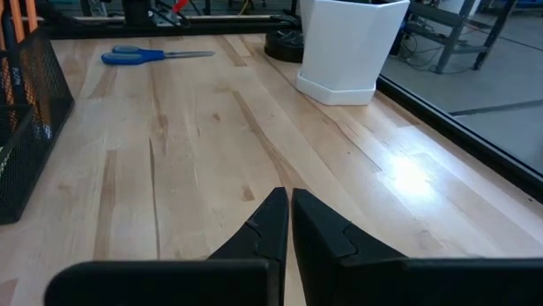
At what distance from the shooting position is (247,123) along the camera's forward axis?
14.20 inches

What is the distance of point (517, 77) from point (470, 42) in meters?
0.61

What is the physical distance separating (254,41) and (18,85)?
0.46 meters

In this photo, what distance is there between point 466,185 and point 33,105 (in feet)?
1.43

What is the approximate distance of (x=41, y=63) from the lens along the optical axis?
11.57 inches

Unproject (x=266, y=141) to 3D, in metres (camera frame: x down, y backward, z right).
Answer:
(-0.013, -0.333, -0.006)

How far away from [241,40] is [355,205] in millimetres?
507

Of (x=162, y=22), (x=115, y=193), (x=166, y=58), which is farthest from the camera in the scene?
(x=162, y=22)

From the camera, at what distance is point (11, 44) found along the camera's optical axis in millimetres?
274

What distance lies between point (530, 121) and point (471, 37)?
173.2 centimetres

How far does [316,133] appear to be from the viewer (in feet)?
1.17

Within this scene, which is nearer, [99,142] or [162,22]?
[99,142]

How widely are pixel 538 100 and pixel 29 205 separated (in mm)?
3078

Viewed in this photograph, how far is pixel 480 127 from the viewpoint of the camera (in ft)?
6.08

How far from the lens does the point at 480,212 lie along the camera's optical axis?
0.27 meters

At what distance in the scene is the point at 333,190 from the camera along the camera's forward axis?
0.28 metres

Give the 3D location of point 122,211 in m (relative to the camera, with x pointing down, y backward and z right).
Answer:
(0.049, -0.237, -0.124)

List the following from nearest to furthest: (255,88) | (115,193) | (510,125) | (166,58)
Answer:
(115,193), (255,88), (166,58), (510,125)

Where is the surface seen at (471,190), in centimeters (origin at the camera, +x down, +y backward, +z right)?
(3.8, -28.8, 20.0)

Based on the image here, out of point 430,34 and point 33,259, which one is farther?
point 430,34

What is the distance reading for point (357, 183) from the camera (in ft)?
0.94

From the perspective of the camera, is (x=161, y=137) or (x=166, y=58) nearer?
(x=161, y=137)

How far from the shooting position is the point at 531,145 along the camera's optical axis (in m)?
1.72
